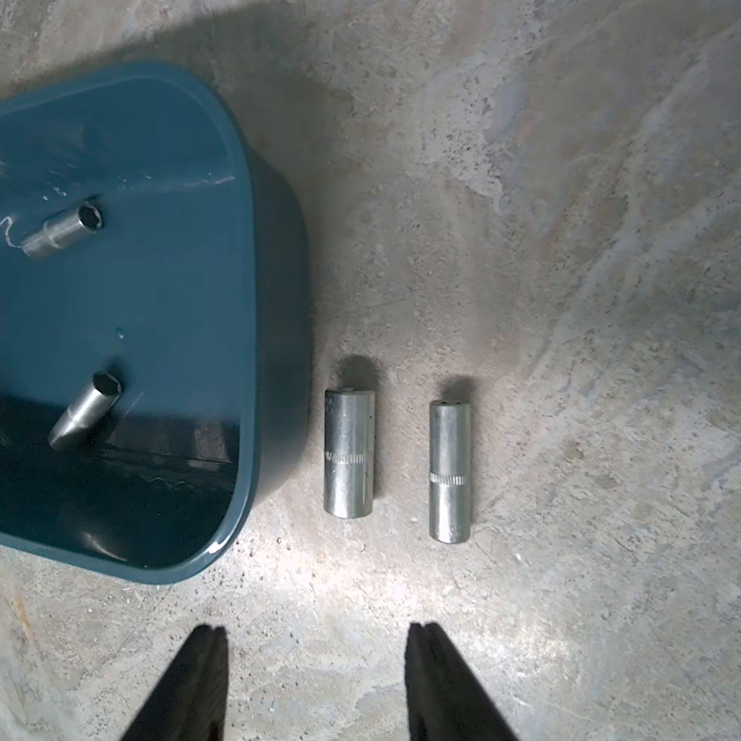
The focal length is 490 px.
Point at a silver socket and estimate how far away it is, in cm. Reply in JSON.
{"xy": [351, 404], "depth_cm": 18.1}
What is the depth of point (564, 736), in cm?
17.5
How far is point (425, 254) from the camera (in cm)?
18.1
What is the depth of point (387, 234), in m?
0.186
